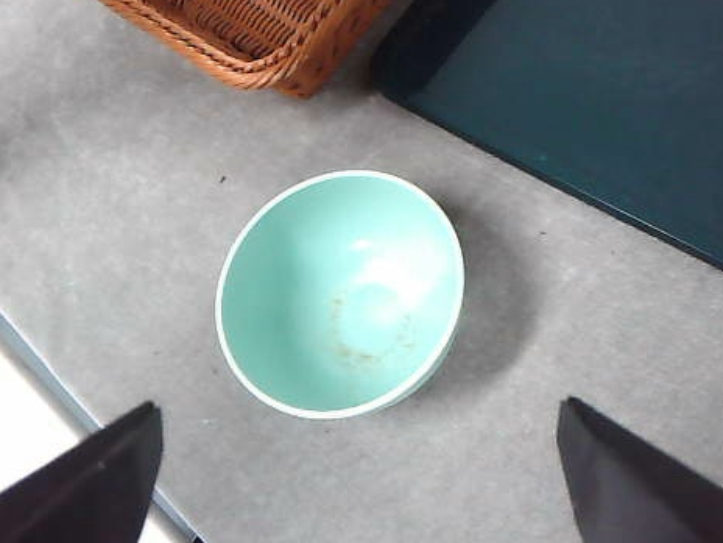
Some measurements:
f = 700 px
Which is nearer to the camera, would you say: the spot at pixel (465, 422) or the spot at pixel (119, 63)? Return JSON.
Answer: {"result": "spot at pixel (465, 422)"}
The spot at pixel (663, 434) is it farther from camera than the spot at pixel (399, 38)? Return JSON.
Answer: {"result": false}
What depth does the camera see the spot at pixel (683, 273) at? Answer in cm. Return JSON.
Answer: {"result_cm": 32.9}
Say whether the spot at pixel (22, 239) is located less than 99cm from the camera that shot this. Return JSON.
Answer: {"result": true}
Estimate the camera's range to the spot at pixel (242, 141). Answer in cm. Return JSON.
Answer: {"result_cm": 44.0}
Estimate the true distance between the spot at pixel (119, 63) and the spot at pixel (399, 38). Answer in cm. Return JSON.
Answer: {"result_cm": 21.0}
